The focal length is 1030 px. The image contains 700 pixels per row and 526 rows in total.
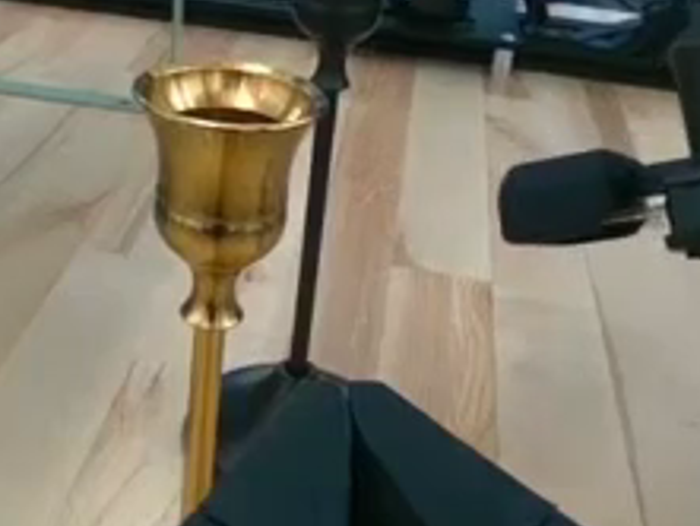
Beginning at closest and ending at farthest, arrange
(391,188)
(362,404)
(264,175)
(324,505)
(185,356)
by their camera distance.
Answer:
(324,505) < (362,404) < (264,175) < (185,356) < (391,188)

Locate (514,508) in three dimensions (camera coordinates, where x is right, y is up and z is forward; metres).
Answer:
(0.012, -0.018, 0.076)

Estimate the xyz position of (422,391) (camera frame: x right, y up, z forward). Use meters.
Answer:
(0.026, -0.048, 0.385)

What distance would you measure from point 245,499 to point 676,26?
0.698 metres

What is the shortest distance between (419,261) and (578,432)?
0.124m

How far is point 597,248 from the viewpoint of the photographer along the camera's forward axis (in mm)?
503

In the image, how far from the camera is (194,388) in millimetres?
204

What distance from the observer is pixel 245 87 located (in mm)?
186

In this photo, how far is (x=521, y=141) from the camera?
0.609 m

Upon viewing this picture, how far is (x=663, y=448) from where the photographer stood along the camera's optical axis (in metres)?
0.376

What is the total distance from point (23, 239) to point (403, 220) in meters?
0.181

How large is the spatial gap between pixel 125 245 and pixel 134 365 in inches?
3.58

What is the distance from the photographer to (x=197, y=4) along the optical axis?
0.738 meters

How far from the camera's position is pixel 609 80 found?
724mm

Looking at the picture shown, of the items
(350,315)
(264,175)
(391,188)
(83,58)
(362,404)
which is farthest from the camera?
(83,58)

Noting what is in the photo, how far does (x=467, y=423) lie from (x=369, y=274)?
4.04 inches

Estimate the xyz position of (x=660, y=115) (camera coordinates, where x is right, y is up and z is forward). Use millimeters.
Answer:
(196, 94, 673)

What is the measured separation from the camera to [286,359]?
35.4cm

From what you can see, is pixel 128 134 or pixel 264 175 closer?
pixel 264 175

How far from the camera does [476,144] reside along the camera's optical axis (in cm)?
59.7

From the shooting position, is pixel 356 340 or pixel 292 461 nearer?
pixel 292 461

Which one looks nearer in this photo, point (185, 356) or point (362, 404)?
point (362, 404)

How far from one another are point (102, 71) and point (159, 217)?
478 millimetres
